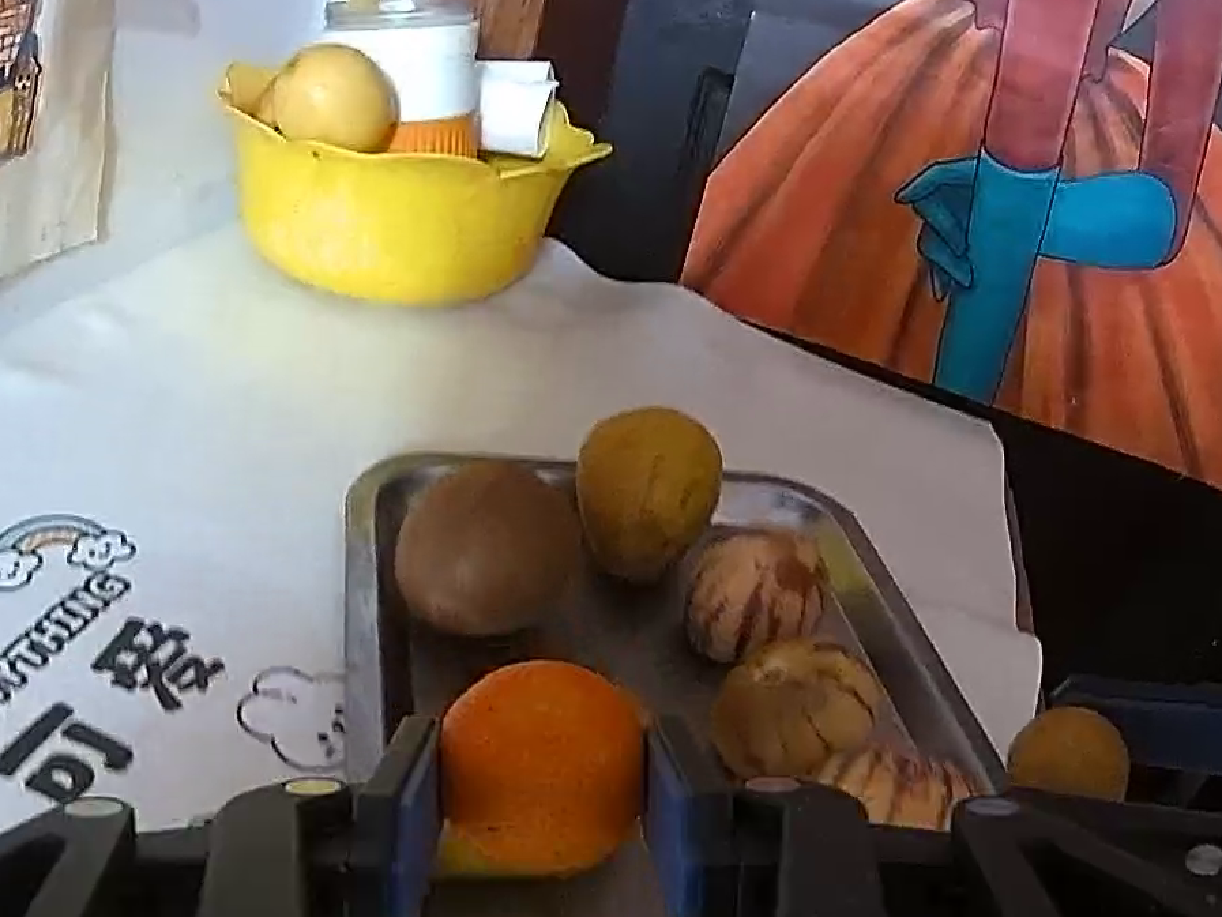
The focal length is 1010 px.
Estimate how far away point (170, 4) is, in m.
0.460
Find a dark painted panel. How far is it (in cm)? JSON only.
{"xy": [1078, 101], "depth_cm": 70.1}
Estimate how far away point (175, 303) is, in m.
0.486
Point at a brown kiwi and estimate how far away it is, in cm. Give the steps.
Position in the image: (485, 547)
Edge pixels: (395, 549), (583, 549)
Size in pixels = 583 - 395 = 188 px
Real size ≈ 6.1 cm
Distance from the camera = focal length × real size / size in pixels = 1010 × 6.1 / 188 = 32.8 cm
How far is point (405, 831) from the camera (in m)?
0.110
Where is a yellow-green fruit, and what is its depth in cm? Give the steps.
Position in the image: (649, 489)
Edge pixels: (649, 406), (649, 583)
Size in pixels = 583 - 406 = 177 px
Real size ≈ 6.5 cm
Distance from the camera = focal length × real size / size in pixels = 1010 × 6.5 / 177 = 37.1 cm
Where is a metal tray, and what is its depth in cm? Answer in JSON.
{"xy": [372, 592], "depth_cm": 32.0}
